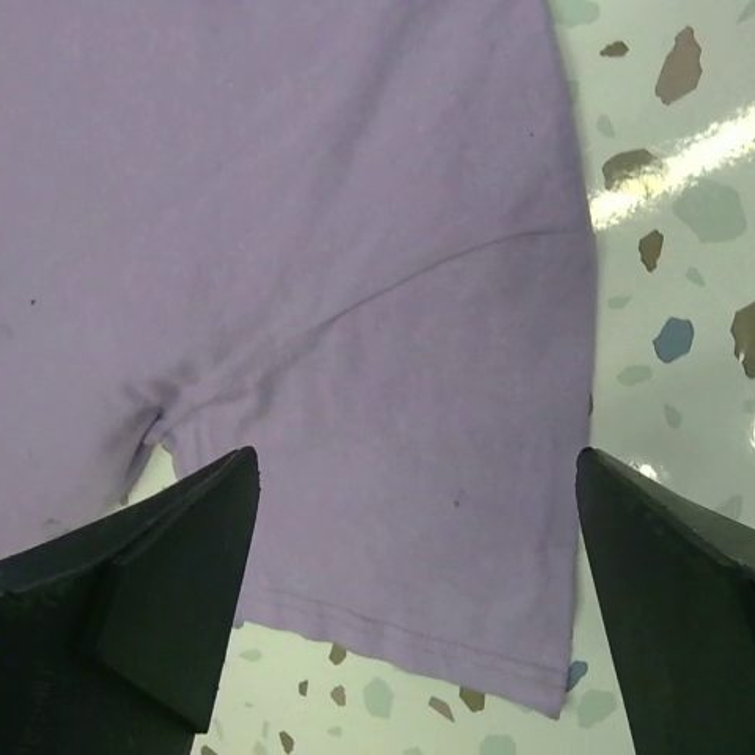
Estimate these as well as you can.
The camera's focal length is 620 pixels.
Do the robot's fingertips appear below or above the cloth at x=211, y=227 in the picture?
below
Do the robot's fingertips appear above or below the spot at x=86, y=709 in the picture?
above
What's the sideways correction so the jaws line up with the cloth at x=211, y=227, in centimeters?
9.5 centimeters left
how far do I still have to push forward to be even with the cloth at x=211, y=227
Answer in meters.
0.155 meters
